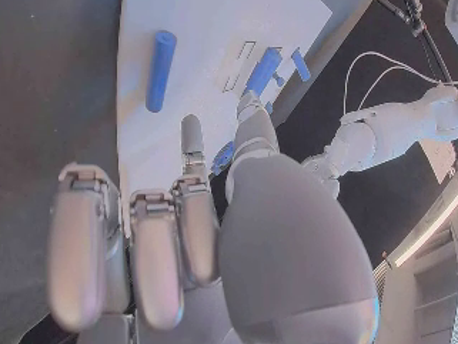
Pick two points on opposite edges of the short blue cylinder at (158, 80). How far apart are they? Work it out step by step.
True size: about 4.8 cm
Opposite edges: (154, 112), (166, 32)
Size in pixels = sqrt((166 - 154)^2 + (112 - 32)^2) = 81 px
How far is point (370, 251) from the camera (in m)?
1.000
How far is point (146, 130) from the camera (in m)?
0.166
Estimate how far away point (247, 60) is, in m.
0.193
